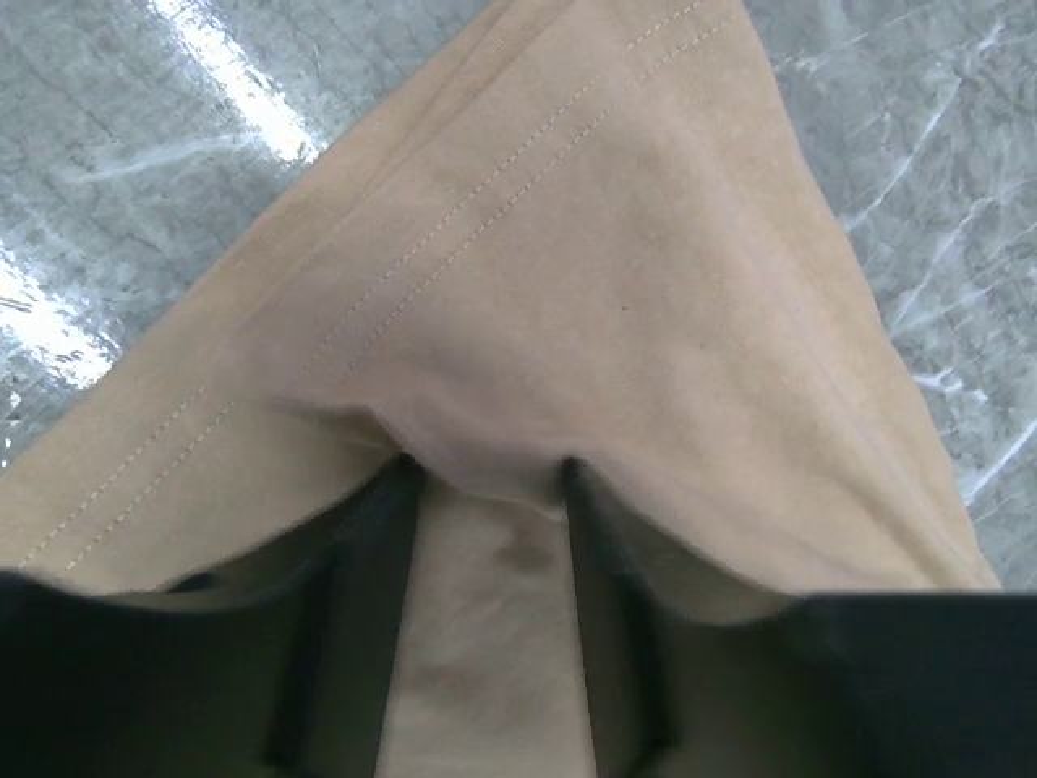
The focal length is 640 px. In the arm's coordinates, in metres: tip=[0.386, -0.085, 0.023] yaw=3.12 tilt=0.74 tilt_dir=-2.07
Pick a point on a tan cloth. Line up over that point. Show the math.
Tan cloth: pixel (574, 250)
Going straight down, the gripper lands at: (491, 468)
Offset right in the picture ~ 0.020 m
Offset up in the picture ~ 0.049 m
Picture right, in the arm's axes = (cos(yaw), sin(yaw)) = (cos(3.12), sin(3.12)) = (-1.000, 0.022)
Picture up, in the arm's axes = (-sin(yaw), cos(yaw)) = (-0.022, -1.000)
Move = offset right * picture right + offset up * picture up = 0.020 * (-1.000, 0.022) + 0.049 * (-0.022, -1.000) = (-0.021, -0.049) m
Target = tip + move = (0.386, -0.085) + (-0.021, -0.049) = (0.365, -0.134) m
Distance to move = sqrt((-0.021)**2 + (-0.049)**2) = 0.053 m
Lined up to begin with (within 0.02 m)? 0.053 >= 0.02, so no
